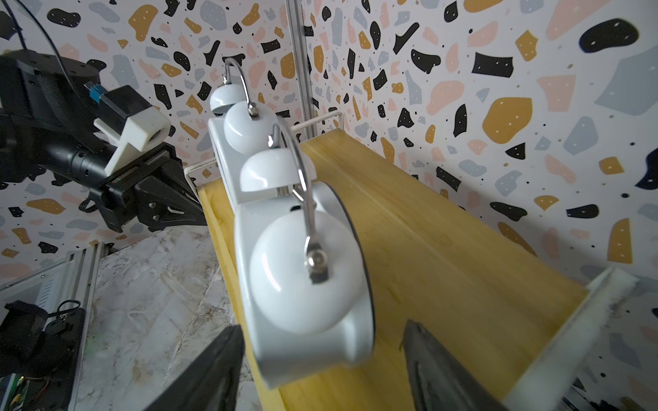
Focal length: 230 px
Operator: Is the surface at (116, 34) more remote from the camera than the surface at (290, 50)?
(a) No
(b) Yes
Robot: (a)
Operator: Depth check: is the surface at (195, 95) in front of the surface at (184, 194) from the camera's point of view?
(a) No
(b) Yes
Robot: (a)
Operator: How far does the surface at (116, 34) sit from the surface at (184, 194)?
(a) 49.1 cm
(b) 105.4 cm
(c) 22.9 cm
Robot: (a)
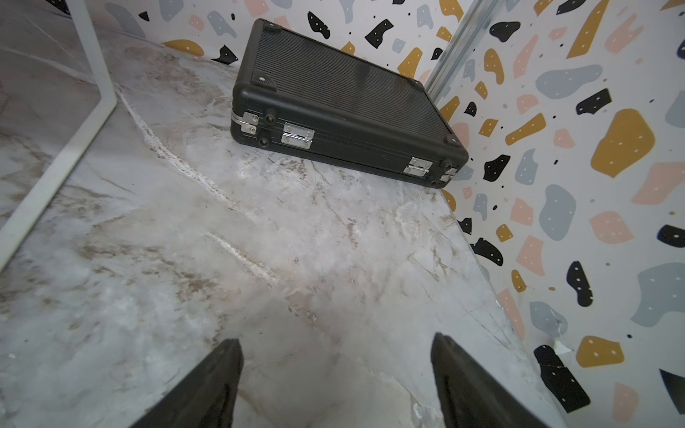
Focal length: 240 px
Operator: Is the surface at (138, 239) more remote from the camera than the surface at (150, 187)?
(a) No
(b) Yes
Robot: (a)
Operator: Depth check: is the surface at (308, 198) in front of the surface at (328, 78) from the camera's point of view?
(a) Yes
(b) No
Robot: (a)
Operator: How far does the surface at (150, 187) sit from the surface at (138, 239)?
(a) 2.1 cm
(b) 3.2 cm
(c) 4.8 cm
Robot: (c)
